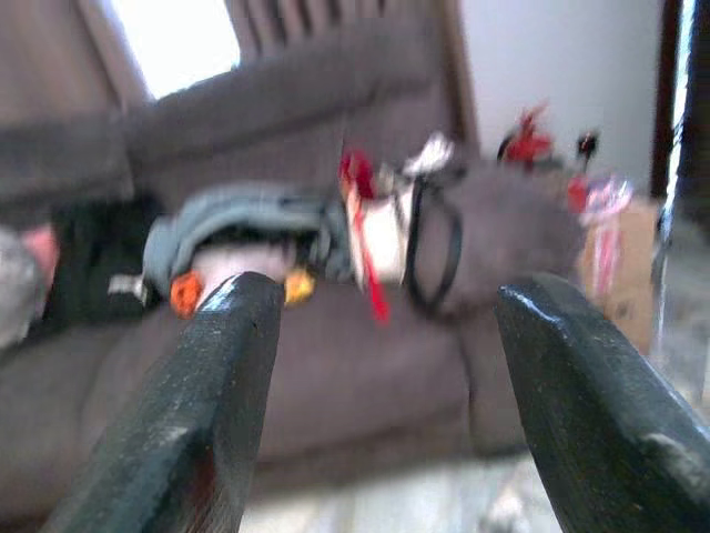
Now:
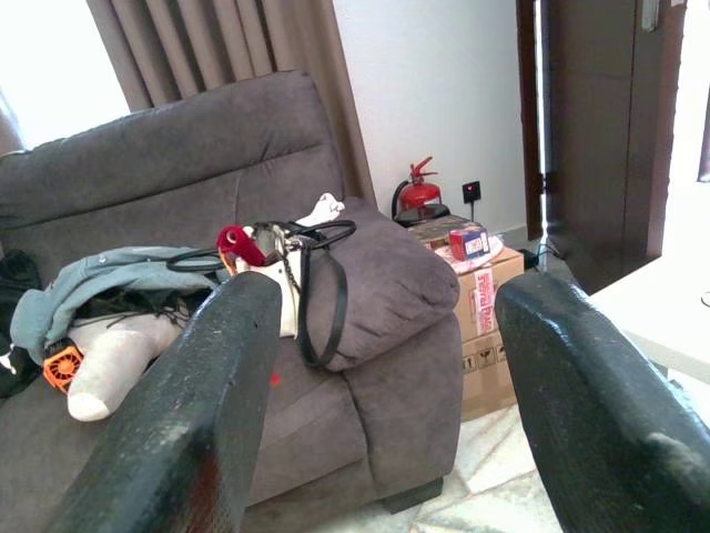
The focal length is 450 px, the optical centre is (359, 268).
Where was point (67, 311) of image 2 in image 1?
[190, 245]
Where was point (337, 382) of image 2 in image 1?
[445, 326]
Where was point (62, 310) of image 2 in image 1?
[186, 244]
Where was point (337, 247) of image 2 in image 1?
[451, 188]
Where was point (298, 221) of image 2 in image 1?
[405, 166]
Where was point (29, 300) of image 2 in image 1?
[157, 235]
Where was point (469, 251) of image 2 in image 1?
[592, 203]
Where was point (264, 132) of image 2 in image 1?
[373, 74]
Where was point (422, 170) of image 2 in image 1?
[534, 117]
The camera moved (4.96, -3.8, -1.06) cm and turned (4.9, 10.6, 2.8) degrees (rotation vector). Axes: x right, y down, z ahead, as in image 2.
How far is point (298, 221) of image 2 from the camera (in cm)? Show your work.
Same point in image 1: (405, 166)
Lens distortion: small
With the camera's turn undone = (405, 166) rotated by (-4.9, -10.6, -2.8) degrees = (317, 206)
Disparity in x = 317 - 298 = 19 px
Pixels from centre = 317 - 359 = -42 px
Depth = (focal length * move right - pixels from centre * move ahead) / disparity = (450 * 4.96 - (-42) * (-1.06)) / 19 = (2232 - 44.52) / 19 = 2187.48 / 19 = 115.1 cm
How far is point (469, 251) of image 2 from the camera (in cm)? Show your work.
Same point in image 1: (592, 203)
Lens distortion: small
With the camera's turn undone = (592, 203) rotated by (-4.9, -10.6, -2.8) degrees = (491, 237)
Disparity in x = 491 - 469 = 22 px
Pixels from centre = 491 - 359 = 132 px
Depth = (focal length * move right - pixels from centre * move ahead) / disparity = (450 * 4.96 - 132 * (-1.06)) / 22 = (2232 - (-139.92)) / 22 = 2371.92 / 22 = 107.8 cm
